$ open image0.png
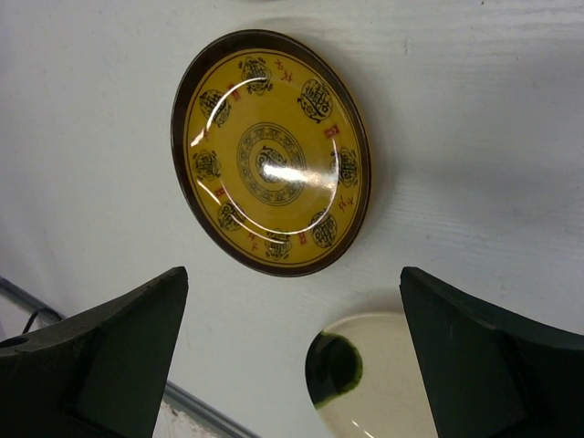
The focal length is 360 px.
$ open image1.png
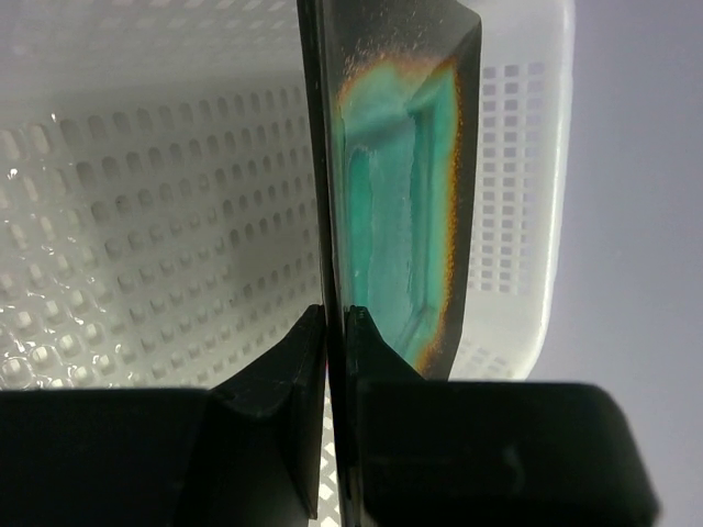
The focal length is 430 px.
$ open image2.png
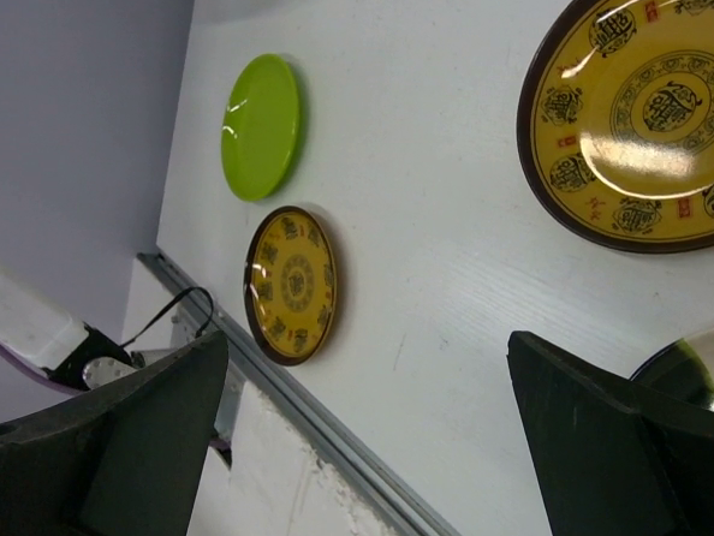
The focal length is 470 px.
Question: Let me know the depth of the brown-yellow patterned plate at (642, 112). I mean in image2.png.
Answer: Approx. 9.3 inches

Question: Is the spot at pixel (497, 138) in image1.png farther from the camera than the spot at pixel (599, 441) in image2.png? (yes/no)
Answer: Yes

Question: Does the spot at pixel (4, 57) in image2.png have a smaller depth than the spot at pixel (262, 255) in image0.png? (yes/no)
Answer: No

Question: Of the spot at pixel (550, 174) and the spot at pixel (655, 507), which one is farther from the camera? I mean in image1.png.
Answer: The spot at pixel (550, 174)

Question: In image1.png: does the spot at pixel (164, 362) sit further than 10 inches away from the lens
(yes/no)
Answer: No

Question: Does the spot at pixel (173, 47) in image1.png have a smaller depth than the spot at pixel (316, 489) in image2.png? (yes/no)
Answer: Yes

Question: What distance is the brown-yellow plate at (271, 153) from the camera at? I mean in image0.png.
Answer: Approx. 9.1 inches

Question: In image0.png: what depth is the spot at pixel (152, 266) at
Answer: Approx. 14.1 inches

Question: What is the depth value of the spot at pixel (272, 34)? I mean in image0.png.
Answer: Approx. 7.6 inches

